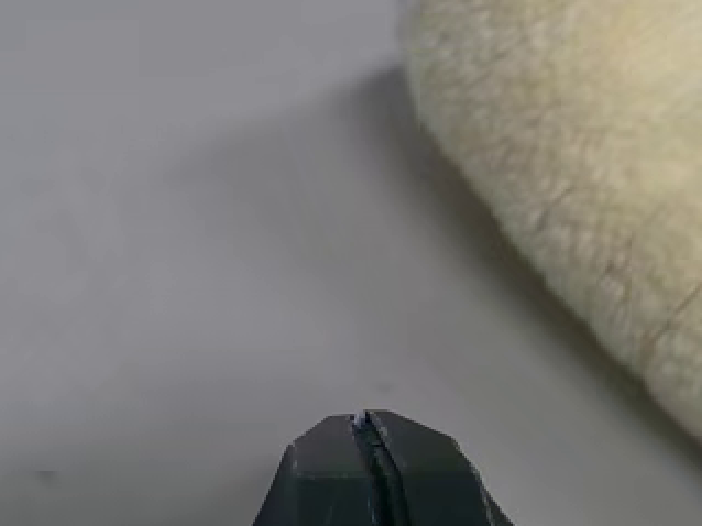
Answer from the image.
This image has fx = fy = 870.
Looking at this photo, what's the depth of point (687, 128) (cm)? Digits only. 12.4
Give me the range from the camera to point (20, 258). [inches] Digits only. 6.2
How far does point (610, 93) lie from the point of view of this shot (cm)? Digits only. 12.6
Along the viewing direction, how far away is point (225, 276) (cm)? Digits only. 15.2
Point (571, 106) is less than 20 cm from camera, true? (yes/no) Yes
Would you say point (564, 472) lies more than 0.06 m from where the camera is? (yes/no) Yes
